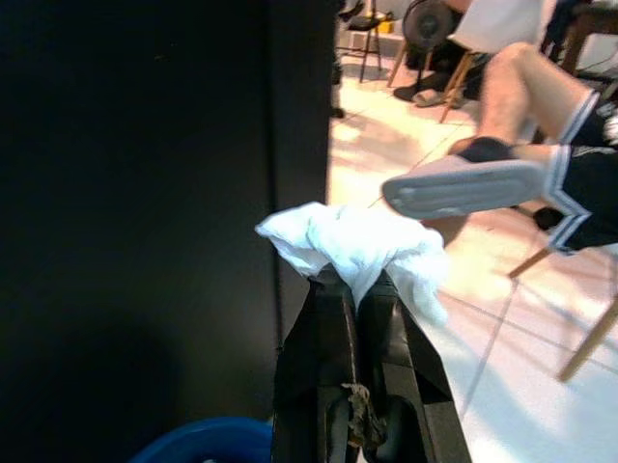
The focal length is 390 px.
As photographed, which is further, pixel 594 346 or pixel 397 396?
pixel 594 346

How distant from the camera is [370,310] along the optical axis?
78 mm

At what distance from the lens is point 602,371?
37.26 inches

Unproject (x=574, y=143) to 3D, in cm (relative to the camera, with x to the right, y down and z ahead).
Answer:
(59.6, -19.0, 87.7)

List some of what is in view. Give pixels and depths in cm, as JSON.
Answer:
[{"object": "crumpled white tissue", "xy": [355, 243], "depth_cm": 9.2}]

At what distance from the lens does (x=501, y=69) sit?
2.968 ft

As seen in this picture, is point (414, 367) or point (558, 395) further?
point (558, 395)

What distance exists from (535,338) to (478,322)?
0.143 meters

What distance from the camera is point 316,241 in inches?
3.71

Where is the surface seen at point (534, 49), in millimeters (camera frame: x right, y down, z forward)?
(535, -424, 927)

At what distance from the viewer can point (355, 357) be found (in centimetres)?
6.9

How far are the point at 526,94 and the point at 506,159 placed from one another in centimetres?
27.8

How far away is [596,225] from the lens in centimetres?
75.7

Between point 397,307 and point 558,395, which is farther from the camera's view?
point 558,395

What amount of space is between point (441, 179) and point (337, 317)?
680 millimetres

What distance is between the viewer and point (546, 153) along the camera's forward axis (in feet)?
2.513

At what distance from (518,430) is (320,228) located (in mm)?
958

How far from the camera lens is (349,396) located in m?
0.064
